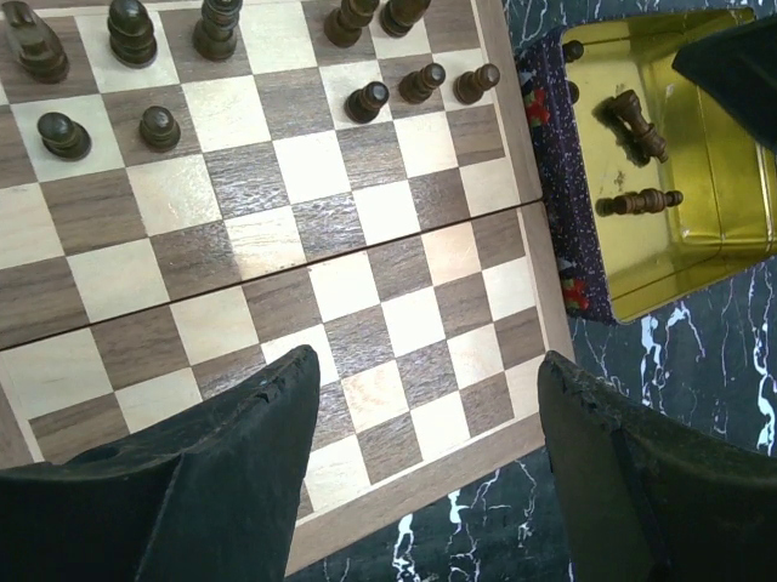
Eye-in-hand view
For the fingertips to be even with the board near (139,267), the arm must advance 2.6 in.
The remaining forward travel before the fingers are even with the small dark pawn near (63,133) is 3.1 in.
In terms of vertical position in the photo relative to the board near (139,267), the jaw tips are further down.
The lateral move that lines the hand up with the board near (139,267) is 4.8 in to the left.
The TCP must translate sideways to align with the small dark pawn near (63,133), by 5.1 in to the left.
